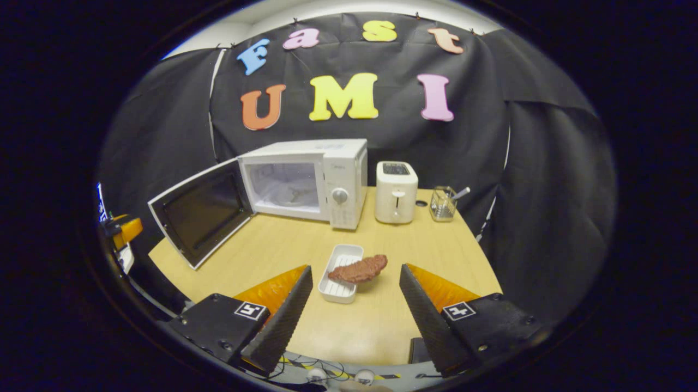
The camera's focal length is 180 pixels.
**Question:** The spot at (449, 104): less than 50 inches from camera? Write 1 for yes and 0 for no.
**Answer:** 1

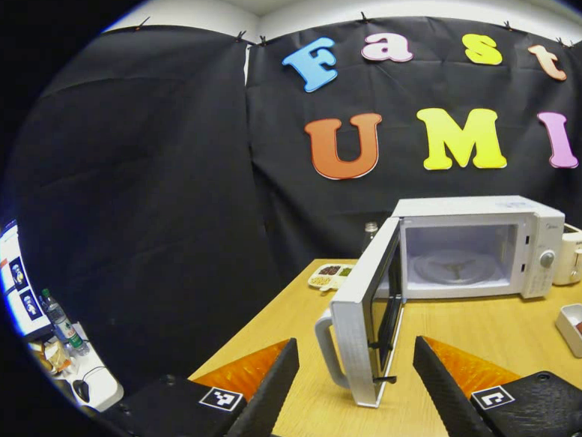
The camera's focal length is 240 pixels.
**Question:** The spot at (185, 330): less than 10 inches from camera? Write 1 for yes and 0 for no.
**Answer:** 0

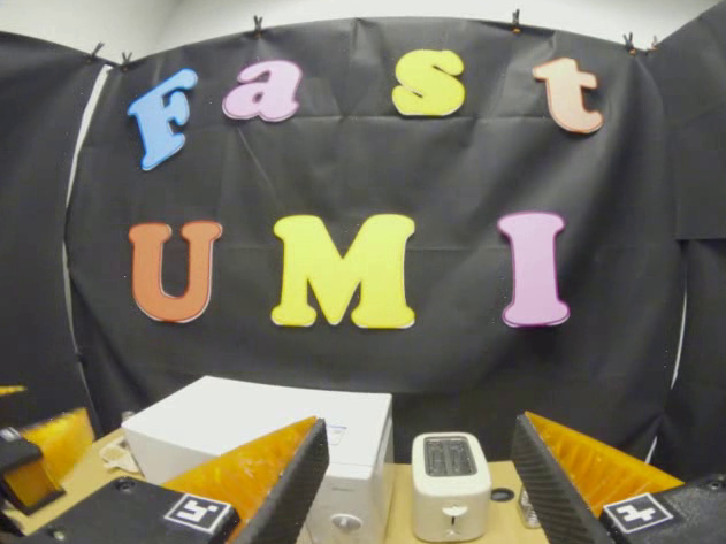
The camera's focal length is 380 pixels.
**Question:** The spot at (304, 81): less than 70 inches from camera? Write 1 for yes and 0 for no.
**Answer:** 1

